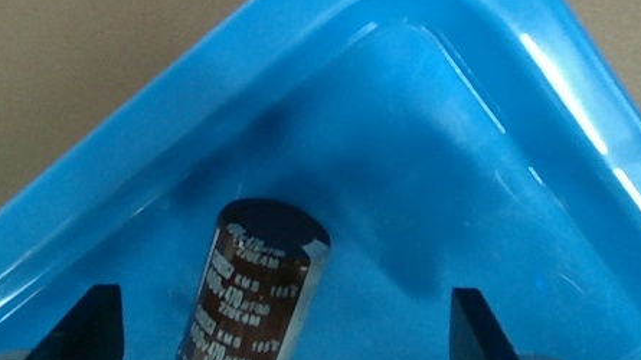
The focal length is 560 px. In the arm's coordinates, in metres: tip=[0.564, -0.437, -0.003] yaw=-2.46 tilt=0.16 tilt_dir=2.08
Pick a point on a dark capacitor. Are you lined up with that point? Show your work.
Dark capacitor: at (249, 304)
Where the gripper would land: (286, 318)
Gap right in the image ≈ -0.006 m
Gap up in the image ≈ 0.023 m
Image right, in the arm's axes = (cos(yaw), sin(yaw)) = (cos(-2.46), sin(-2.46)) = (-0.777, -0.630)
Image up, in the arm's axes = (-sin(yaw), cos(yaw)) = (0.630, -0.777)
Move = gap right · image right + gap up · image up = -0.006 · (-0.777, -0.630) + 0.023 · (0.630, -0.777) = (0.019, -0.014) m
Target = tip + move = (0.564, -0.437) + (0.019, -0.014) = (0.583, -0.451) m
Length of the move = √(0.019² + (-0.014)²) = 0.024 m
Lined up (within 0.02 m)? 0.024 ≥ 0.02, so no
